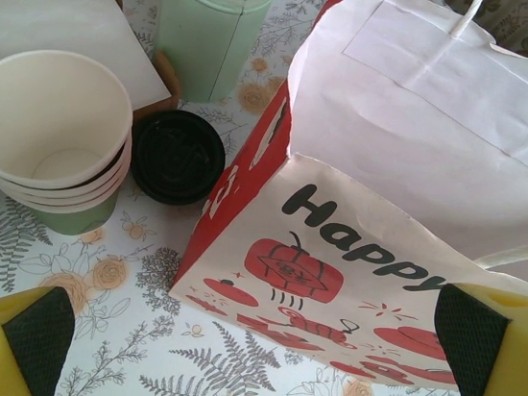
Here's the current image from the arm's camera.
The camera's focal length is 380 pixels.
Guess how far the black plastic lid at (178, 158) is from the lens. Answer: 370 millimeters
